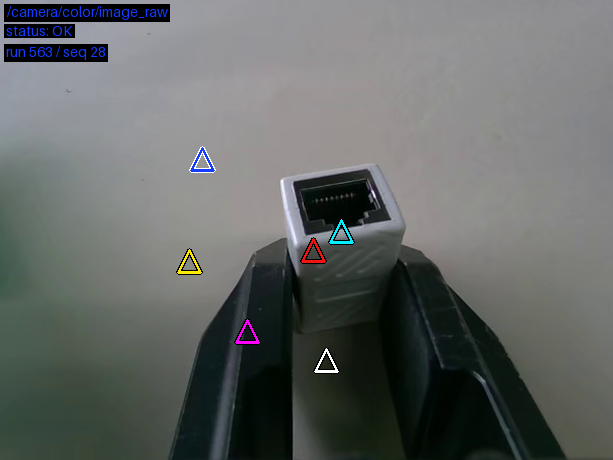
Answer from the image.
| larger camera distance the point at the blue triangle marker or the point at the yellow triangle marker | The point at the blue triangle marker |
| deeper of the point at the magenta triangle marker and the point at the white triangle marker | The point at the white triangle marker |
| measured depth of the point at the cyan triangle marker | 7.3 cm |
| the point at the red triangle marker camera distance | 7.3 cm |
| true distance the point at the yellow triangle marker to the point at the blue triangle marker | 4.1 cm |
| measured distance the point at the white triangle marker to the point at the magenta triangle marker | 3.4 cm |
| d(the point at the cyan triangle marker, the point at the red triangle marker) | 0.6 cm |
